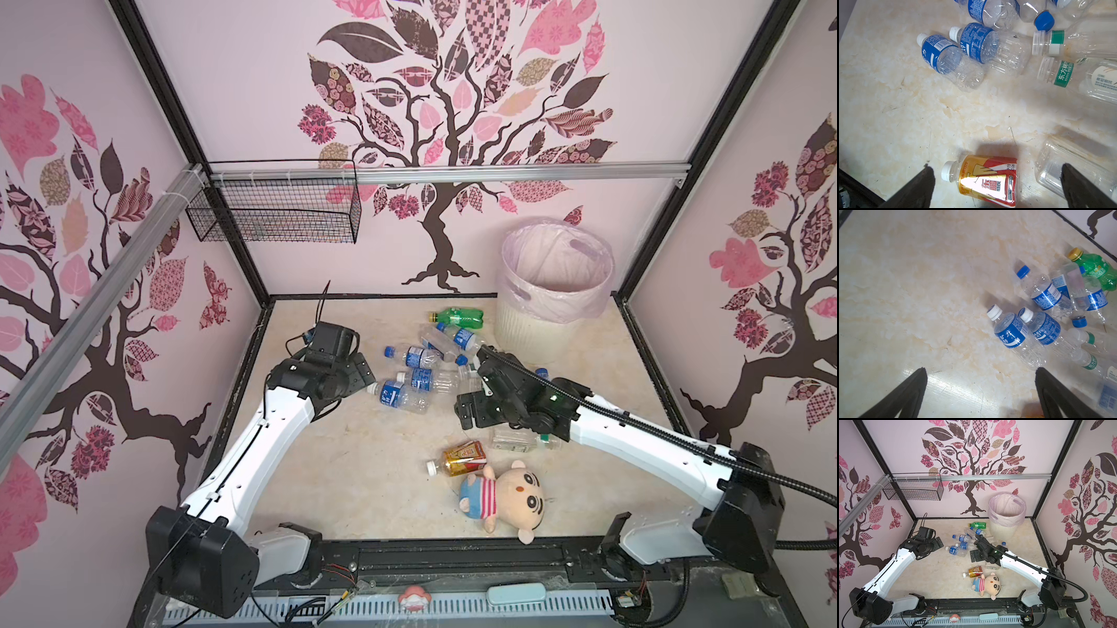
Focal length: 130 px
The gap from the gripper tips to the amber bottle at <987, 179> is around 12.1 cm.
